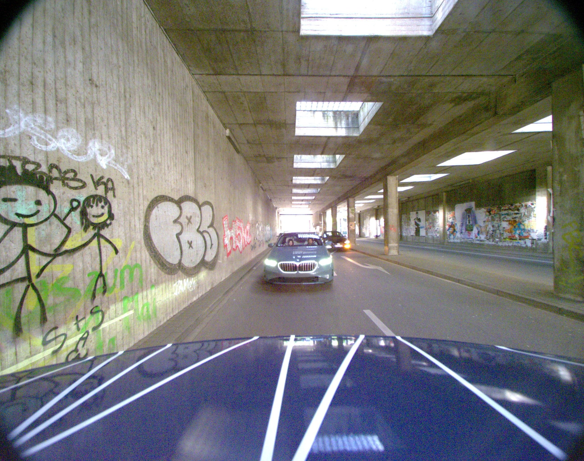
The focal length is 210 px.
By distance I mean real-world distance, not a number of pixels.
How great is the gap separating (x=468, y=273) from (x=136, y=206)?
8.88m

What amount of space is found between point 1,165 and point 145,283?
6.35 feet

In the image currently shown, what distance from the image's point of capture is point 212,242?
5.54 meters

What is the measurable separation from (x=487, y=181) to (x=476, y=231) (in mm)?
3546

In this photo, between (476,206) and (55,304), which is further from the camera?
(476,206)

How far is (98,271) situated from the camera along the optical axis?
226 cm

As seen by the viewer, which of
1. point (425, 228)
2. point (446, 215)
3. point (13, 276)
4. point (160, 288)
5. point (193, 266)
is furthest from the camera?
point (425, 228)

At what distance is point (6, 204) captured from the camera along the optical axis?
1.56 meters

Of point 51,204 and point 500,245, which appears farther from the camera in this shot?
point 500,245

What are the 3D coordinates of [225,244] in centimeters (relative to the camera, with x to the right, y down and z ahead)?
(-220, 38, 669)

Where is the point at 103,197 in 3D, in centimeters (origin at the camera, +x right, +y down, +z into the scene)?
(-217, -41, 235)

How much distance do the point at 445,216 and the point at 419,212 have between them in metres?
3.87

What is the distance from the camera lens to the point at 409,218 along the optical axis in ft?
75.9

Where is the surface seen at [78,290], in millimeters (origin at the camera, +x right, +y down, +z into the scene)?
(-2147, 575, 2051)

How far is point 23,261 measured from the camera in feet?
5.40

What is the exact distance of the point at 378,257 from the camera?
10.8 metres

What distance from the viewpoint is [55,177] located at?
6.15ft

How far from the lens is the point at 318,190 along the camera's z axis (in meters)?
18.3

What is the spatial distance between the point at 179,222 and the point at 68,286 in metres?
2.12

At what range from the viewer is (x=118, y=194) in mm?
2560

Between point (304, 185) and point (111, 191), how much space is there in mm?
13146

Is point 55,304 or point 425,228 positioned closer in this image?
point 55,304

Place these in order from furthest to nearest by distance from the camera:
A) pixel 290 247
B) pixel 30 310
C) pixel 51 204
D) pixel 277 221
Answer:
pixel 277 221, pixel 290 247, pixel 51 204, pixel 30 310
